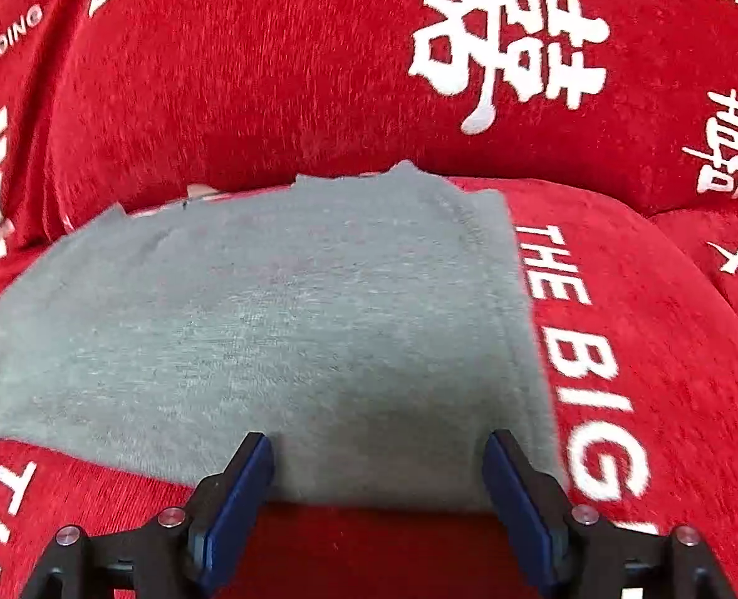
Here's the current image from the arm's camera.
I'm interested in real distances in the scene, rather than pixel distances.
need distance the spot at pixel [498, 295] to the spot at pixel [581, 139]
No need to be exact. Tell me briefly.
roughly 26 cm

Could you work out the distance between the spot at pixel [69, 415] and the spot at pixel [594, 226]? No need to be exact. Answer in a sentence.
They're about 36 cm apart.

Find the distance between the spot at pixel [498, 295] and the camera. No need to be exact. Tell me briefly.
Close to 16 cm.

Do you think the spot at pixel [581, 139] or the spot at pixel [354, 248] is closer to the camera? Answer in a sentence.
That would be the spot at pixel [354, 248].

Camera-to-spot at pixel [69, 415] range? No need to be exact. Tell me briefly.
Estimated at 14 cm.

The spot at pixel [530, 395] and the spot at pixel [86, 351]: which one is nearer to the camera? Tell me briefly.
The spot at pixel [530, 395], it seems.

